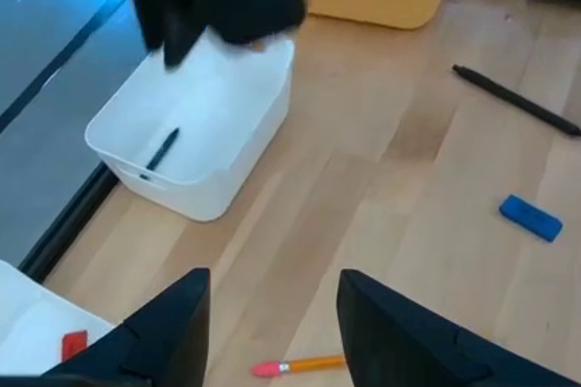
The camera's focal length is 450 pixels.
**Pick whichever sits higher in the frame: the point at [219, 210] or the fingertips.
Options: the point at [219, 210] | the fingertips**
the point at [219, 210]

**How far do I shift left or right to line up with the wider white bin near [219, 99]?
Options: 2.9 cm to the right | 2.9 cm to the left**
2.9 cm to the left

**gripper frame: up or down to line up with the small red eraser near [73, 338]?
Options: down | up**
down

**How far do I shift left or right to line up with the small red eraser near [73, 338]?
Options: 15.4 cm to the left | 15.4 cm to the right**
15.4 cm to the left

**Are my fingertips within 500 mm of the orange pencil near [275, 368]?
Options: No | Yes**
Yes

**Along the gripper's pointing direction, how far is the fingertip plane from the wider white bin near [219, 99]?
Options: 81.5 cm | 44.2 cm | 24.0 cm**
44.2 cm

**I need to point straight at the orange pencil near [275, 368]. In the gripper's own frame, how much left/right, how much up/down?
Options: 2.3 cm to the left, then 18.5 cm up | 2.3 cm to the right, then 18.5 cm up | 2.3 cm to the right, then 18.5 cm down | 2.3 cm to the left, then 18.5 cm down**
2.3 cm to the right, then 18.5 cm down

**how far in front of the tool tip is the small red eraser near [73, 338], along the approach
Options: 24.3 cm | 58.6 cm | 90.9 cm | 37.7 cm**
24.3 cm

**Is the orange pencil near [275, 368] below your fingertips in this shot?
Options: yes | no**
yes

